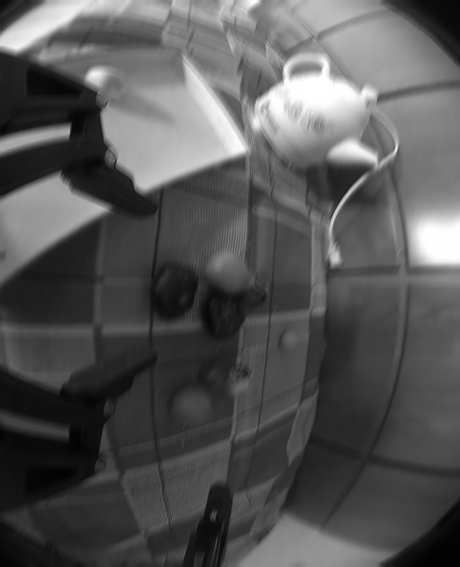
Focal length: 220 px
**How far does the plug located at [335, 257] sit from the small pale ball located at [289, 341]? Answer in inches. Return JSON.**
{"estimate_in": 7.5}

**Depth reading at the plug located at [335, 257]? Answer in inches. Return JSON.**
{"estimate_in": 13.9}

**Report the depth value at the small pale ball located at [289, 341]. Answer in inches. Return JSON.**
{"estimate_in": 11.0}

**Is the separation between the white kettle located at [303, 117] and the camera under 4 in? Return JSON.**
{"estimate": false}

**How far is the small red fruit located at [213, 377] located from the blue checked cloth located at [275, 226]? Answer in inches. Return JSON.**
{"estimate_in": 7.8}

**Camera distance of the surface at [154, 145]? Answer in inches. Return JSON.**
{"estimate_in": 6.9}

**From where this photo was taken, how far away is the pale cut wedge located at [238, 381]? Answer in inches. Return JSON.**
{"estimate_in": 8.2}

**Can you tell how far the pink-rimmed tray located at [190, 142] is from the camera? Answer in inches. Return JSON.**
{"estimate_in": 7.8}

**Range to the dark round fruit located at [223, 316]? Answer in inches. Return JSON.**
{"estimate_in": 8.0}

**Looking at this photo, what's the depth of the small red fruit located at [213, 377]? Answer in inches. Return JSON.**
{"estimate_in": 8.1}

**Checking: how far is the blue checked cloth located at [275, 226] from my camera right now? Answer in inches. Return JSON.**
{"estimate_in": 10.8}

